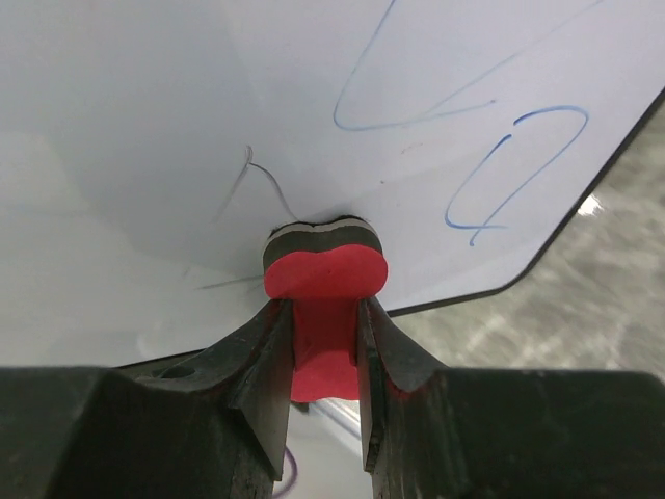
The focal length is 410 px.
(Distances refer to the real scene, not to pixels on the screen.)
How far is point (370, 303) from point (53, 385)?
99 mm

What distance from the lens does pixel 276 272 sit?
0.121 meters

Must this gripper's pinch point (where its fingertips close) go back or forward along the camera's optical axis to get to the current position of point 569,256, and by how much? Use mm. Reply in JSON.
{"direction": "forward", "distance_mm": 67}

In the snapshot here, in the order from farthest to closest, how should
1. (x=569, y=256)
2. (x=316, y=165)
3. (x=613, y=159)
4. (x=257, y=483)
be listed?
1. (x=569, y=256)
2. (x=613, y=159)
3. (x=316, y=165)
4. (x=257, y=483)

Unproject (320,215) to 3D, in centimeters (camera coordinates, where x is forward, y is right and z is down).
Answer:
(13.4, -0.7, -1.0)

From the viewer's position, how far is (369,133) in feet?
0.390

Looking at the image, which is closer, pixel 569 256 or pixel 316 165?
pixel 316 165

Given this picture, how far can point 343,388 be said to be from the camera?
0.480 feet

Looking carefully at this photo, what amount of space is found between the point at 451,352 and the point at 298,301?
0.197m

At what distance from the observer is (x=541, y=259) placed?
227 mm

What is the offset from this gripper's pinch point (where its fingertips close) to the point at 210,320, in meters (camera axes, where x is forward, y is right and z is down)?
(0.011, -0.046, 0.010)

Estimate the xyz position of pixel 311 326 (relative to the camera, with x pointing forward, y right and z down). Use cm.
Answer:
(13.4, -1.0, 2.6)

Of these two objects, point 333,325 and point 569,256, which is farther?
point 569,256

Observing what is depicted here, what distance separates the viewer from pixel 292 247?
120 mm

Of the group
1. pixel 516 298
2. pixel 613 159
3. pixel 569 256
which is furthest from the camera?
pixel 516 298

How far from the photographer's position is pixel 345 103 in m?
0.113

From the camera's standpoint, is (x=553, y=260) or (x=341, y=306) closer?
(x=341, y=306)

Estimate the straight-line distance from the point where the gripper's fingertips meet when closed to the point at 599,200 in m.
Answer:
0.147

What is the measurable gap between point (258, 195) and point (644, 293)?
0.193 m

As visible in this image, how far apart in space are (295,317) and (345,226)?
3.3 cm

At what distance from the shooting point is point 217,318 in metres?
0.160

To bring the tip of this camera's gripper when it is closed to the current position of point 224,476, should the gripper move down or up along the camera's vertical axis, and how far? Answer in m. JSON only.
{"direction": "down", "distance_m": 0.019}

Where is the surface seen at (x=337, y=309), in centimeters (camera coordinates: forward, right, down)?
(13.1, -0.1, 2.0)

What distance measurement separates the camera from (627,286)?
7.98 inches

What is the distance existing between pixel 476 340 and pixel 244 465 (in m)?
0.230

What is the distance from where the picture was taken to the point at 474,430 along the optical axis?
0.103 ft

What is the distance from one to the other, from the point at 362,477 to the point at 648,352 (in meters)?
0.315
